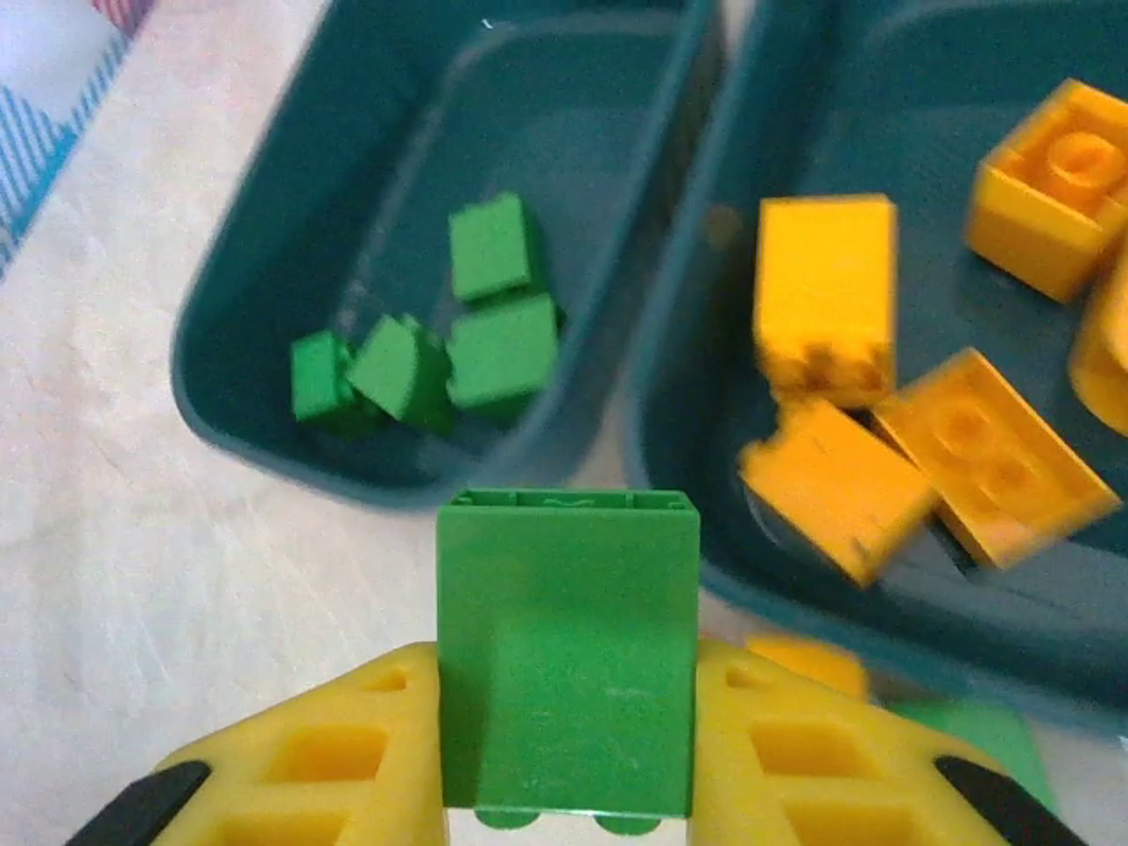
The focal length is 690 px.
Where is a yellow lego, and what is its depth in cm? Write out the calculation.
Location: (823, 318)
Endpoints: (823, 397), (826, 198)
Size in the image = √((826 − 823)² + (397 − 198)²) = 199 px
True size ≈ 5.4 cm
Depth = focal length × true size ÷ size in the image = 690 × 5.4 ÷ 199 = 18.7 cm
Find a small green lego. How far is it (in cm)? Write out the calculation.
Location: (400, 369)
Endpoints: (367, 342), (448, 401)
Size in the image = √((448 − 367)² + (401 − 342)²) = 100 px
True size ≈ 3.8 cm
Depth = focal length × true size ÷ size in the image = 690 × 3.8 ÷ 100 = 26.2 cm
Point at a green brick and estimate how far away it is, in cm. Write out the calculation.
Location: (496, 238)
Endpoints: (452, 252), (538, 242)
Size in the image = √((538 − 452)² + (252 − 242)²) = 87 px
True size ≈ 3.5 cm
Depth = focal length × true size ÷ size in the image = 690 × 3.5 ÷ 87 = 27.8 cm
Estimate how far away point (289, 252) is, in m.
0.29
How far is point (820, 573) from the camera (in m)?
0.20
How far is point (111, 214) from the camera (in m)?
0.42
